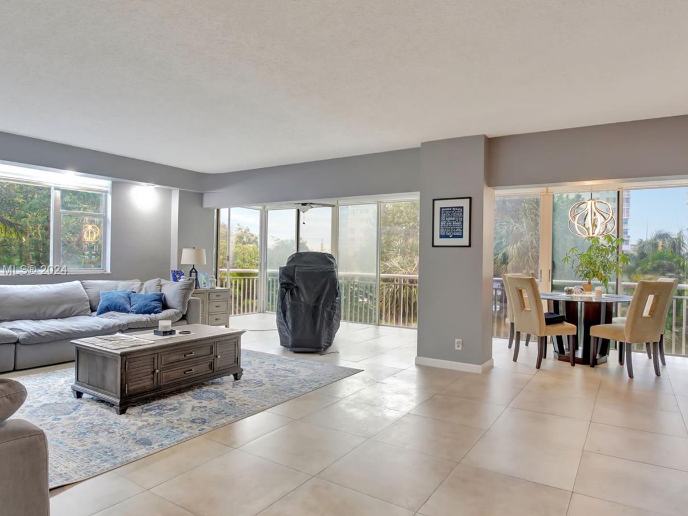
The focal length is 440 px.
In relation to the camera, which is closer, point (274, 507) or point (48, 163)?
point (274, 507)

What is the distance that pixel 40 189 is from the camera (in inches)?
225

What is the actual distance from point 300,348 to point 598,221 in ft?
13.5

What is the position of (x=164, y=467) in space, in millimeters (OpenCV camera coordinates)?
(-987, 1150, 2383)

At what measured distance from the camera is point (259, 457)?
8.26 feet

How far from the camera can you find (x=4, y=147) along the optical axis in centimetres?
484

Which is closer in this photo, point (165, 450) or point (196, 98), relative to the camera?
point (165, 450)

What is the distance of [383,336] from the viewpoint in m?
6.69

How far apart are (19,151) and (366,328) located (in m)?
5.34

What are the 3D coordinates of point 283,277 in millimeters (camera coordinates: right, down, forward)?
(-767, 251, 5546)

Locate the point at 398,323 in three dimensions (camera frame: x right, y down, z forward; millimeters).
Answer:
(965, 1161, 7778)

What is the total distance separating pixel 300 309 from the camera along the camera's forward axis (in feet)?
17.9

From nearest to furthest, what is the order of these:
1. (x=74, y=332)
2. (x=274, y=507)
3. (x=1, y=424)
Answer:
(x=1, y=424)
(x=274, y=507)
(x=74, y=332)

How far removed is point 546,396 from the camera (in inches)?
149

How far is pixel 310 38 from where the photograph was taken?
103 inches

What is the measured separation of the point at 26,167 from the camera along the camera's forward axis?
5120mm

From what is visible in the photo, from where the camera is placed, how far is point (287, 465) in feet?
7.95

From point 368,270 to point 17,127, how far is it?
17.2ft

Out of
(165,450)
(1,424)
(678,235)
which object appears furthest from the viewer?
(678,235)

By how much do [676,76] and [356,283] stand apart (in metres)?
5.57

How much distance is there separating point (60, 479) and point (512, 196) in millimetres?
6102

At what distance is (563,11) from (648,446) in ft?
8.61

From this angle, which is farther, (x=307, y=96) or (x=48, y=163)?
(x=48, y=163)
